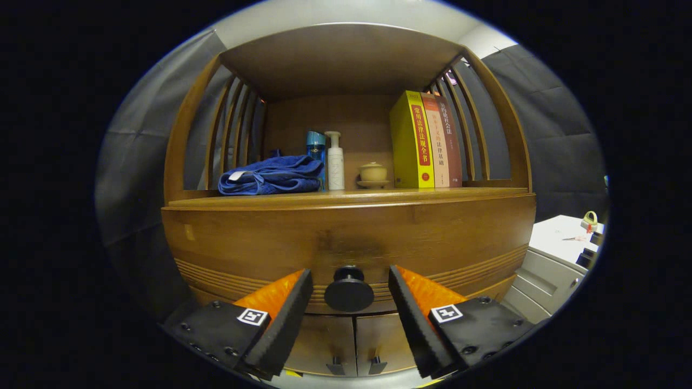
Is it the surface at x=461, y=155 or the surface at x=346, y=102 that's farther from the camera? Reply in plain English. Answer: The surface at x=346, y=102.
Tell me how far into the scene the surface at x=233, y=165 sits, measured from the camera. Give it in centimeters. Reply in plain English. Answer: That's 34.1 centimetres.
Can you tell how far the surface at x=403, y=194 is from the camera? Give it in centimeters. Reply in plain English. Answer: I'd say 15.8 centimetres.
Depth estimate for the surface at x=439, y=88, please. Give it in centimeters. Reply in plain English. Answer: Maybe 35.7 centimetres.
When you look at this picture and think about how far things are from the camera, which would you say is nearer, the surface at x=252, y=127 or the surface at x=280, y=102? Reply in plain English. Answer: The surface at x=252, y=127 is closer to the camera.
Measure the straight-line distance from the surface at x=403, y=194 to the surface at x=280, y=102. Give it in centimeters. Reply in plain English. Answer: About 59.7 centimetres apart.
